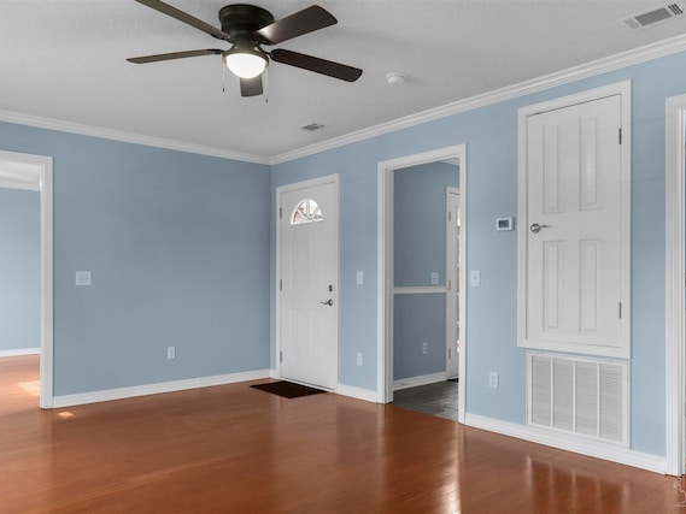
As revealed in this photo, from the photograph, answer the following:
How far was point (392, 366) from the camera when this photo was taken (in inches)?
198

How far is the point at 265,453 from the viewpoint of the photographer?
3.62 m

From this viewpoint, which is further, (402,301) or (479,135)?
(402,301)

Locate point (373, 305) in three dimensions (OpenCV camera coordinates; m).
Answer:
(0.28, 0.45, 5.10)

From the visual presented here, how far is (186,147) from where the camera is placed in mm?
5724

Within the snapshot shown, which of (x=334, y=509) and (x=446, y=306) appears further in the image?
(x=446, y=306)

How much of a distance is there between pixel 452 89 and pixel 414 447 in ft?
8.49

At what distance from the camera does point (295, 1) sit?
2.71 metres

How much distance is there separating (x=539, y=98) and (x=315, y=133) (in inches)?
85.8

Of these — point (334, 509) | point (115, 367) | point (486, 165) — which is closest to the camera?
point (334, 509)

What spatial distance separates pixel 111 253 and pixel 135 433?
75.1 inches

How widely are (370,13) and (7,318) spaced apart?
7531 millimetres

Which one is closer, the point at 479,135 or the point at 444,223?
the point at 479,135

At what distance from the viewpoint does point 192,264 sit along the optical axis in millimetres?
5777

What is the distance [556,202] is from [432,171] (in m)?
2.42

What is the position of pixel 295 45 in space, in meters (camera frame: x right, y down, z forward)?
(-0.28, -1.26, 3.22)

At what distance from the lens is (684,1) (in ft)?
8.79

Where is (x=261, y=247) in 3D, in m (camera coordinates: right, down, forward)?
(-0.95, -0.11, 6.34)

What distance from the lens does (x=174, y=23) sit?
9.72ft

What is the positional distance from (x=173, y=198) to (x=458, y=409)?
352 cm

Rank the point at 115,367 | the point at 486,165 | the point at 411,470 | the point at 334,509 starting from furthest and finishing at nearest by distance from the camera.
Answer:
1. the point at 115,367
2. the point at 486,165
3. the point at 411,470
4. the point at 334,509

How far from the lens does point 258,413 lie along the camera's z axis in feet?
15.3

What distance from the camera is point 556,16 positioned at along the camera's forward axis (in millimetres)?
2853
